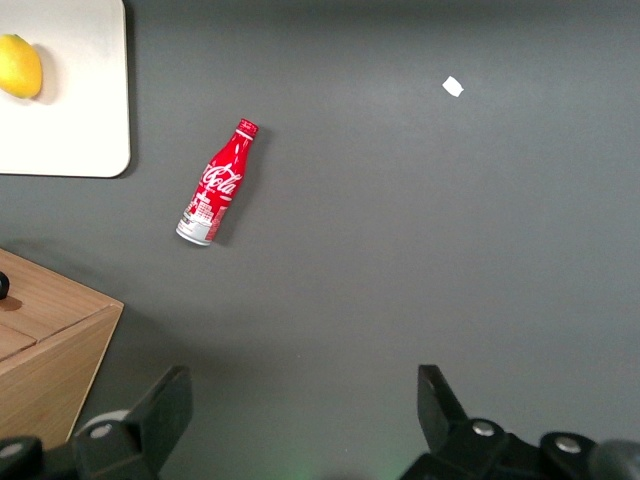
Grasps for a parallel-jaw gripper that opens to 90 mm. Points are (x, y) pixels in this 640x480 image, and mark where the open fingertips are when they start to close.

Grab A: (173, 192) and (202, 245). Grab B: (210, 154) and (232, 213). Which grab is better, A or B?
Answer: B

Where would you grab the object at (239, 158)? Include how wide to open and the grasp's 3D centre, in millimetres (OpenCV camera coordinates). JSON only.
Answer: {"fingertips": [[200, 170], [244, 194]], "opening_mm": 71, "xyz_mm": [-148, -85, 561]}

